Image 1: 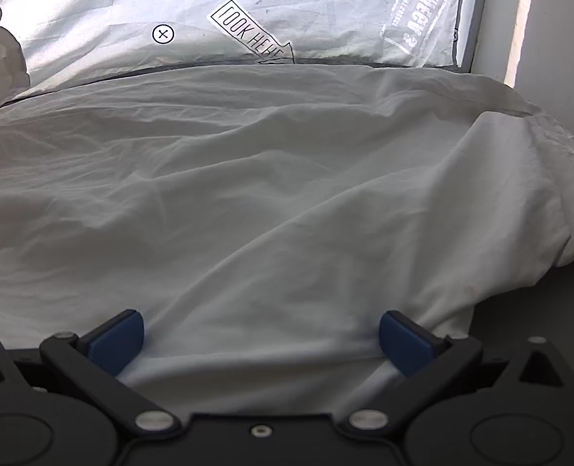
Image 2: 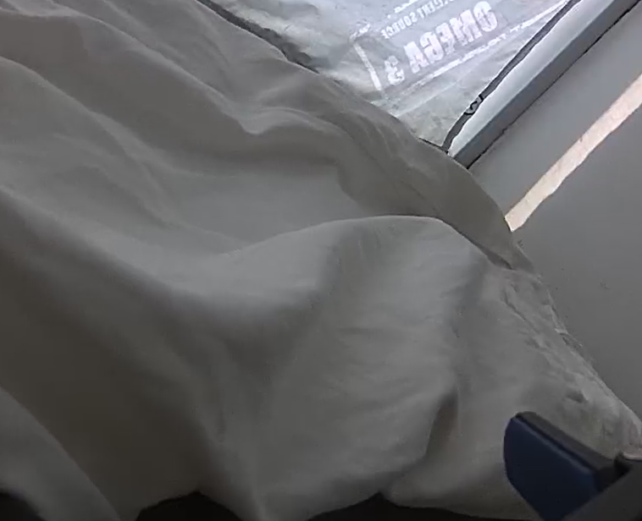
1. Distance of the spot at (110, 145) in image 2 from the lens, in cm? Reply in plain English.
Seen from the camera, the spot at (110, 145) in image 2 lies at a depth of 22.3cm.
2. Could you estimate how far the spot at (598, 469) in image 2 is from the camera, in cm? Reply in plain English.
Judging by eye, the spot at (598, 469) in image 2 is 9.3cm from the camera.
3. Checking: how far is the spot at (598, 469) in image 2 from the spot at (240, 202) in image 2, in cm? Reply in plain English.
In the real scene, the spot at (598, 469) in image 2 and the spot at (240, 202) in image 2 are separated by 19.2cm, point to point.
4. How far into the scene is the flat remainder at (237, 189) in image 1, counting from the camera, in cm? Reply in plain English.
Seen from the camera, the flat remainder at (237, 189) in image 1 lies at a depth of 20.7cm.
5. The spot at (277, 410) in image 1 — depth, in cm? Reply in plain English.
In camera coordinates, the spot at (277, 410) in image 1 has a depth of 12.6cm.
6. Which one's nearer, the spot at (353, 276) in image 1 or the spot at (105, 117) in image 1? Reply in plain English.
Of the spot at (353, 276) in image 1 and the spot at (105, 117) in image 1, the one in front from the camera's view is the spot at (353, 276) in image 1.
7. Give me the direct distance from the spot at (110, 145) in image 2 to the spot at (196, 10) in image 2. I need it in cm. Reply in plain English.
In the real scene, the spot at (110, 145) in image 2 and the spot at (196, 10) in image 2 are separated by 13.8cm, point to point.
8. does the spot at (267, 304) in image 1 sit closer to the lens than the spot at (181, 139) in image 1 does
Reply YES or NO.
YES
